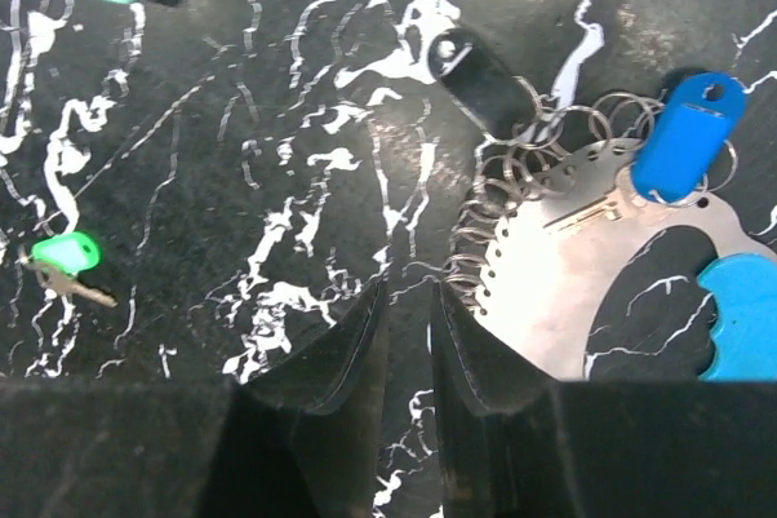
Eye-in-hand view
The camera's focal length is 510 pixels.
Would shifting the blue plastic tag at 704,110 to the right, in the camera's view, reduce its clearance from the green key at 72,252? No.
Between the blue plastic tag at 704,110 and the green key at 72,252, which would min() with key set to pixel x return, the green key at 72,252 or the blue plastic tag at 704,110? The green key.
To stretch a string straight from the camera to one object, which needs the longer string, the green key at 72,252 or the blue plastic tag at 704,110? The green key.
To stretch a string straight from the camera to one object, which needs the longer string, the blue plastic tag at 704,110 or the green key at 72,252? The green key.
